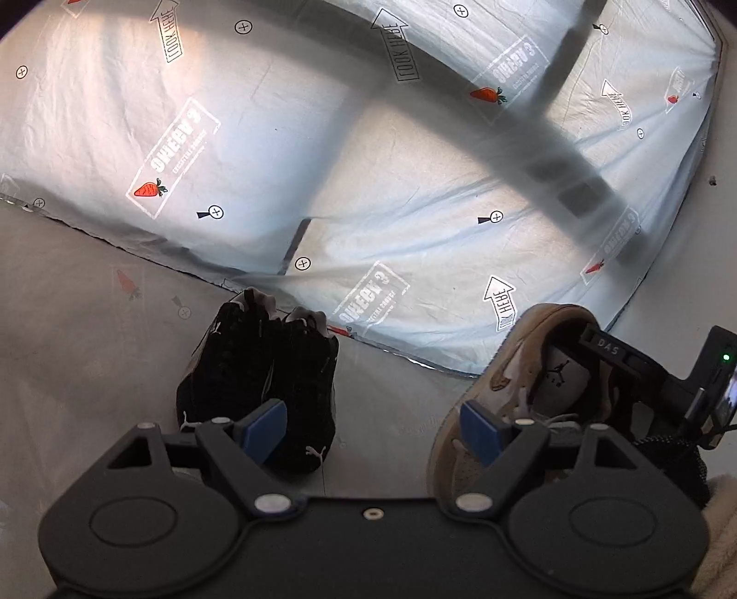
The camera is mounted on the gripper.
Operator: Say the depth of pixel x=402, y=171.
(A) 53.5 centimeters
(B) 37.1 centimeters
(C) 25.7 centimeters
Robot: A
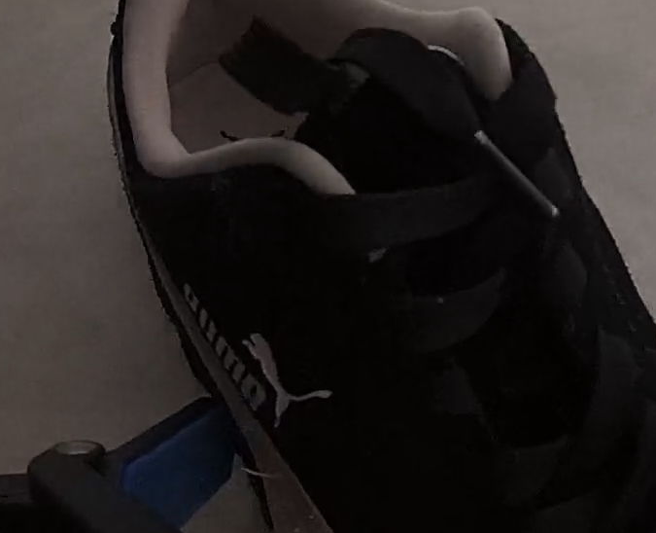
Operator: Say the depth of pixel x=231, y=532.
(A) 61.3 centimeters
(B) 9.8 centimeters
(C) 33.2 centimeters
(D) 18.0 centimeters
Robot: D
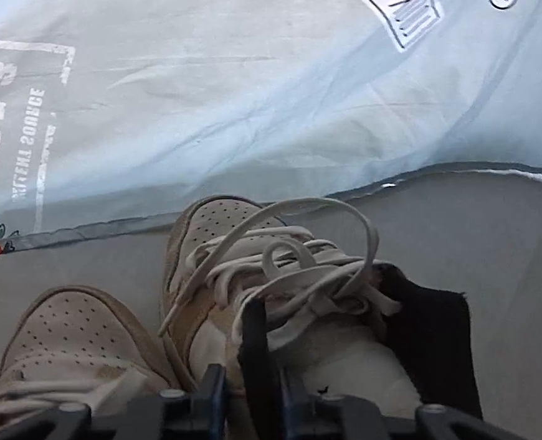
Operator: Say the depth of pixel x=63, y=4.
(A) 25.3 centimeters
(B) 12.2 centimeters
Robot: A
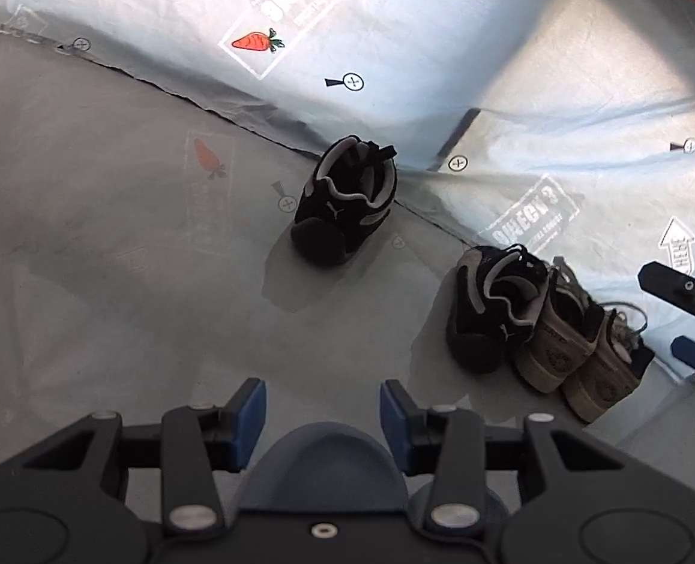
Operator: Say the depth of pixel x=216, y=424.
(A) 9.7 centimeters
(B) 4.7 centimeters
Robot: A
